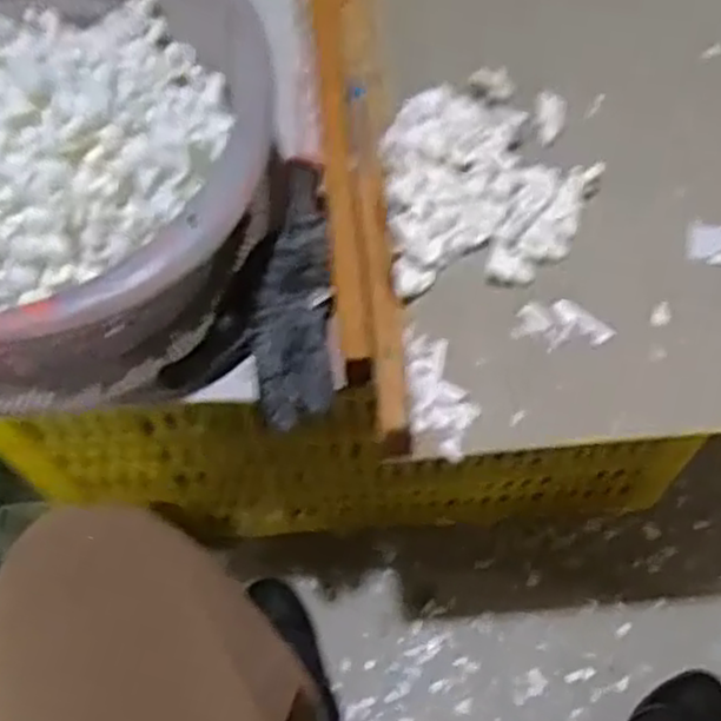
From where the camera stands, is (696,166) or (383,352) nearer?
(383,352)

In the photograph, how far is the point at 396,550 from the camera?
3.108ft

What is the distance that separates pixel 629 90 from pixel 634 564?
1.589 feet

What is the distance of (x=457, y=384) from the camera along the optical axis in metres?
0.591

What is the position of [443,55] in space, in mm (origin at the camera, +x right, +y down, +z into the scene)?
(62, -214, 706)

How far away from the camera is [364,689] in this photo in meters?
0.879

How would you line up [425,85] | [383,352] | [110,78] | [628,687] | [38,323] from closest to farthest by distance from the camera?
[38,323] → [383,352] → [110,78] → [425,85] → [628,687]

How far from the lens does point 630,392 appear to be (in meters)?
0.586

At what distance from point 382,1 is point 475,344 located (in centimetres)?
27.4

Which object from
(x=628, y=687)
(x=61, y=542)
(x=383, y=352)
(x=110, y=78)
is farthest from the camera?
(x=628, y=687)

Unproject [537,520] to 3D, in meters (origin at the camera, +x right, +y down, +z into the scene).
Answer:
(0.197, 0.179, 0.955)

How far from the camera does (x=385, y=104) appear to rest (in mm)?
678

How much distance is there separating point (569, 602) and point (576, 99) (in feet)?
1.653

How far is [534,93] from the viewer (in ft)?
2.333

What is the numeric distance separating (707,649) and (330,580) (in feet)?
1.375

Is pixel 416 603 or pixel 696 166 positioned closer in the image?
pixel 696 166

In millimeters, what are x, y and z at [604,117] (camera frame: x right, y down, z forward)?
(181, -171, 697)

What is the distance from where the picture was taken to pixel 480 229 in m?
0.644

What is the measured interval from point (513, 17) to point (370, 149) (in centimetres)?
17.3

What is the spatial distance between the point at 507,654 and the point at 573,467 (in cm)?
21.3

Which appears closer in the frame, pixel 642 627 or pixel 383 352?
pixel 383 352

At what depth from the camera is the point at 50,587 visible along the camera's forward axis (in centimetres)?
45.3

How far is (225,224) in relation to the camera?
0.538 m
